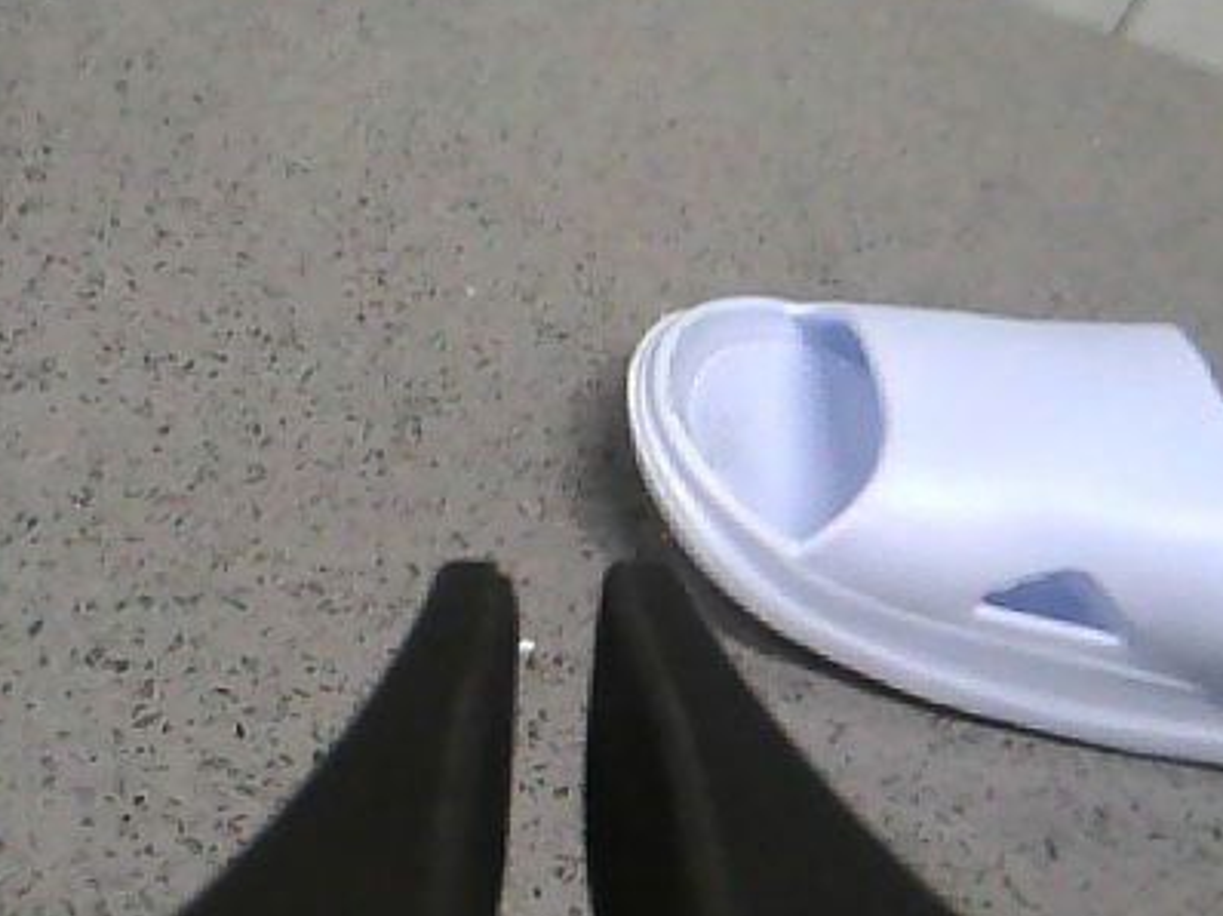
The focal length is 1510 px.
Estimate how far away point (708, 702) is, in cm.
9.1
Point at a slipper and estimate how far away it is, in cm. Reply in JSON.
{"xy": [1024, 524], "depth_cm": 29.6}
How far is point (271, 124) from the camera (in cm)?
38.6
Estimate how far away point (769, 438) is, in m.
0.328
